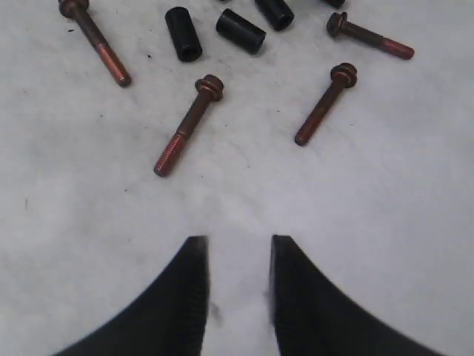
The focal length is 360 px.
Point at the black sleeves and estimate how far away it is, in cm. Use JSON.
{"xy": [184, 33], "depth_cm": 25.3}
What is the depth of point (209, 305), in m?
0.20
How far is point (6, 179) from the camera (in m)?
0.20
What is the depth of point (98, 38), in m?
0.25
